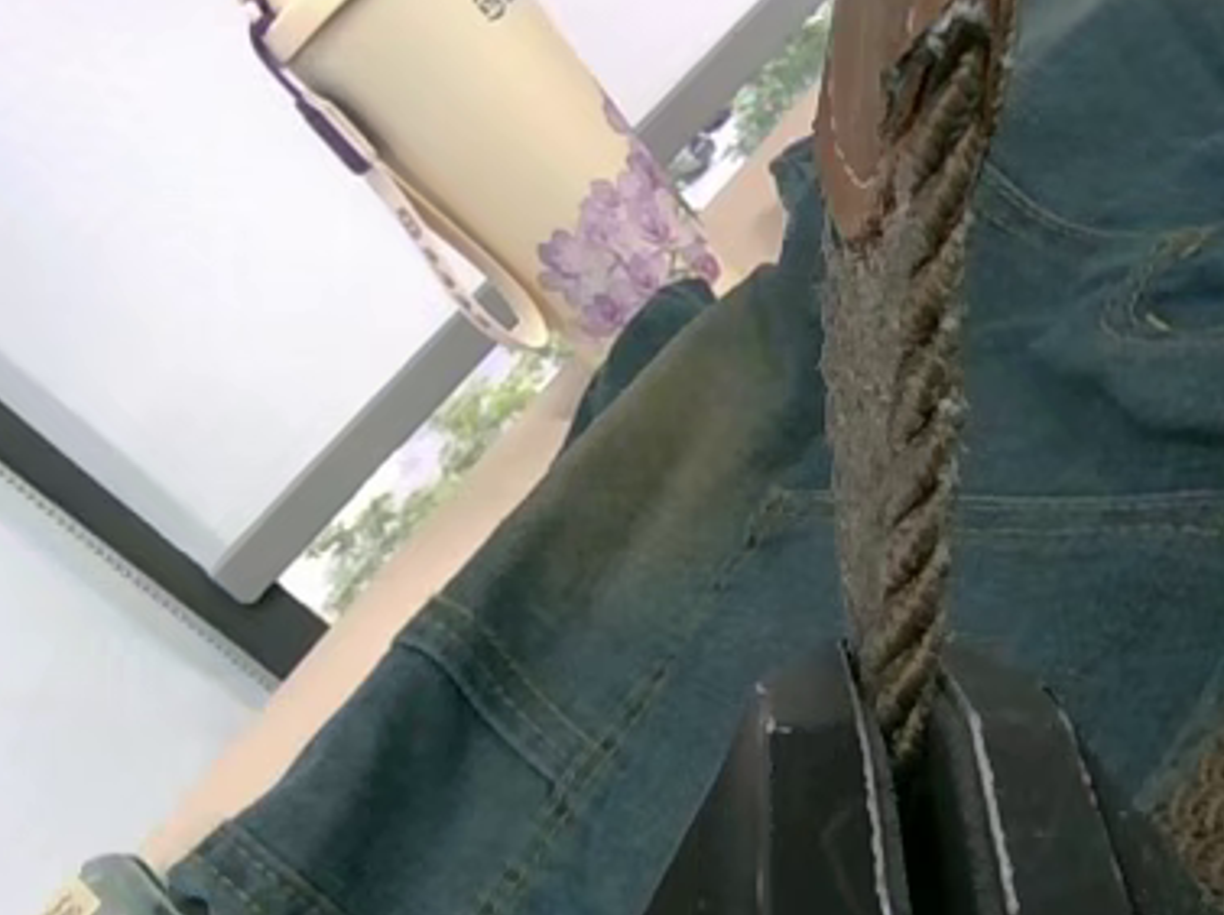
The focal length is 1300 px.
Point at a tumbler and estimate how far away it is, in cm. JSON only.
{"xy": [443, 89], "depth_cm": 40.3}
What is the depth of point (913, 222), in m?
0.08
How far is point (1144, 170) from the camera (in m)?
0.31
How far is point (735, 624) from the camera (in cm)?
30.3
